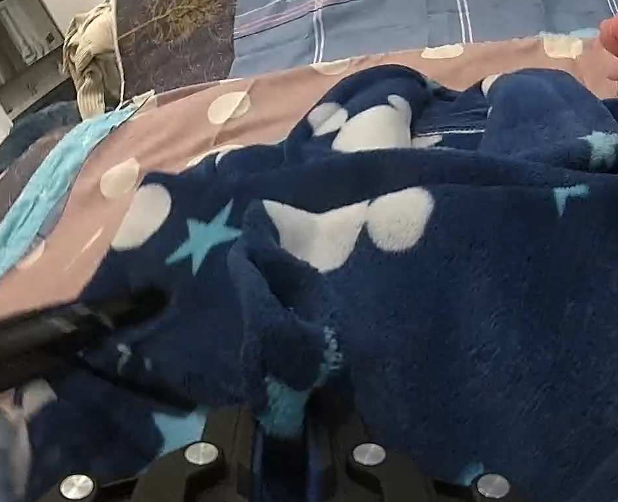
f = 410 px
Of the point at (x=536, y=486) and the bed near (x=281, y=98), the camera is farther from the bed near (x=281, y=98).
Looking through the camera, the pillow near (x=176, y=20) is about 95.2cm away.
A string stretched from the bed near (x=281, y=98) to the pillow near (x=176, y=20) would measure 64.9cm.
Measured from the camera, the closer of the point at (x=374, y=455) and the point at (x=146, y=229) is the point at (x=374, y=455).
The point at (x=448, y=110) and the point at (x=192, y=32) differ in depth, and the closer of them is the point at (x=448, y=110).
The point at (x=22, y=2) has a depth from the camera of 253.8cm.
